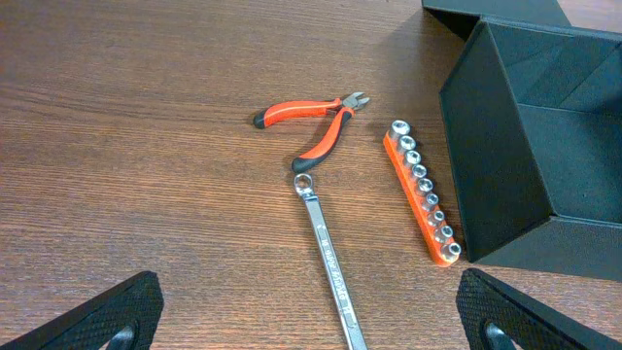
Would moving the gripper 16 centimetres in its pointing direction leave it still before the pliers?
Yes.
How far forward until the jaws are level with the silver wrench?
About 15.4 centimetres.
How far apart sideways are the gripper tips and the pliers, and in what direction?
Left 2.4 centimetres.
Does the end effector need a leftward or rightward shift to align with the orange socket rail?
Right.
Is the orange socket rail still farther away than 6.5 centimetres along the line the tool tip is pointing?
Yes.
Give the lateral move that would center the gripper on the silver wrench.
Left 0.6 centimetres.
